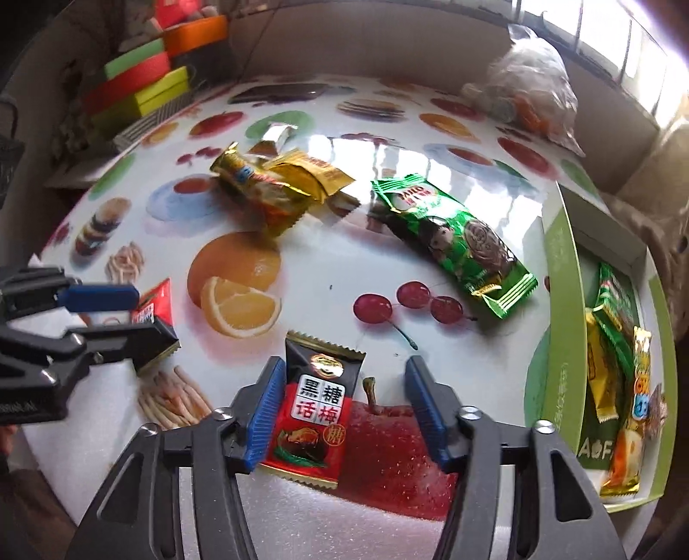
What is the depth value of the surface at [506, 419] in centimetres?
10.8
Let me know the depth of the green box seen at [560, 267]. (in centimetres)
13.7
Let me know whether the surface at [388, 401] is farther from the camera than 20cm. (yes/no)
No
